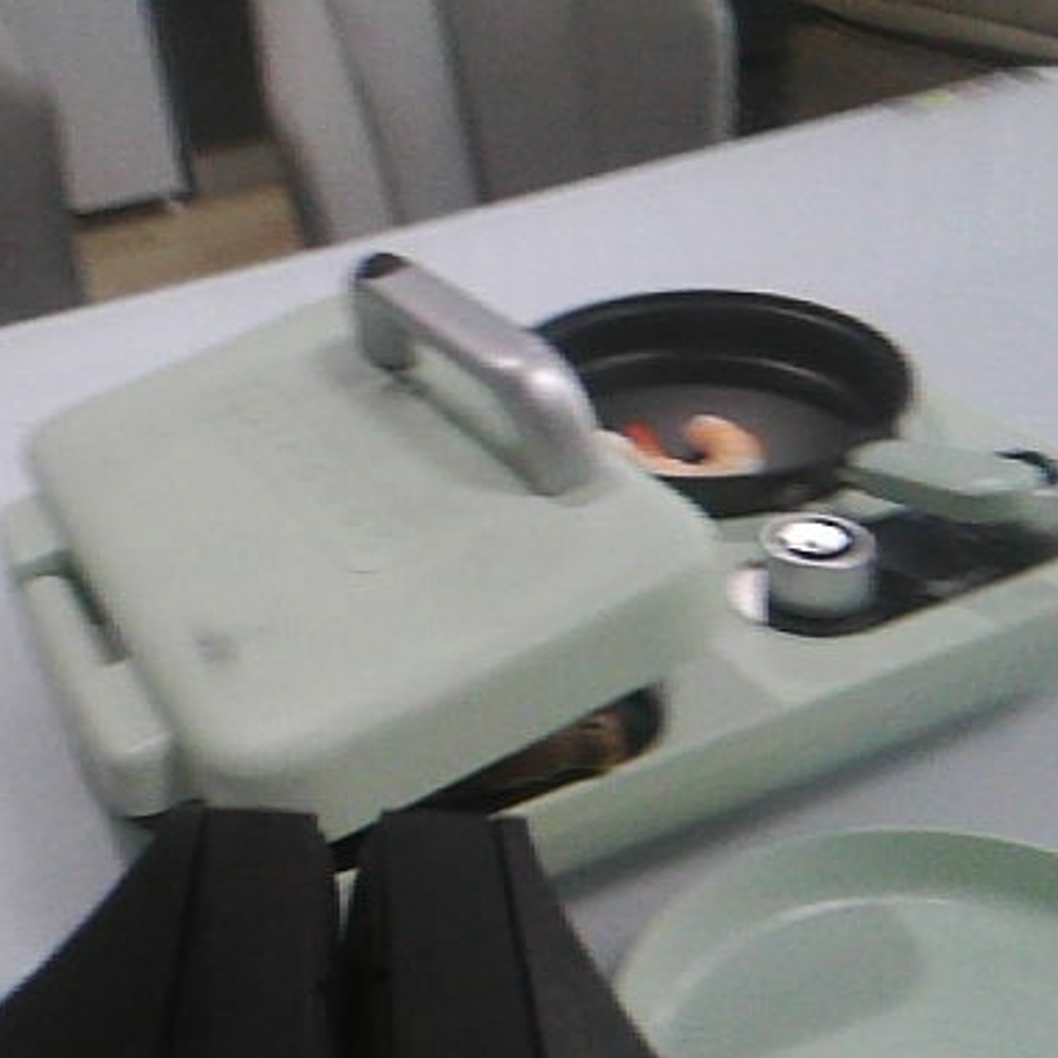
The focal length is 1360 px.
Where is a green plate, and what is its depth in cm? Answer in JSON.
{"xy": [956, 1048], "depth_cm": 36.6}
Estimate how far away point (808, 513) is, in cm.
48.7
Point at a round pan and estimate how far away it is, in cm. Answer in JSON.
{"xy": [783, 368], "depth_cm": 59.1}
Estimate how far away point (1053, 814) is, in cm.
44.1
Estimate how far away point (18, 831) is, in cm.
48.8
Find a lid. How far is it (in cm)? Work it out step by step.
Pixel: (363, 574)
Opposite edges: (116, 667), (595, 430)
Size in pixels = √((595 - 116)² + (667 - 430)²) = 534 px
Actual size ≈ 16.1 cm
Depth = focal length × actual size / size in pixels = 1360 × 16.1 / 534 = 41.0 cm
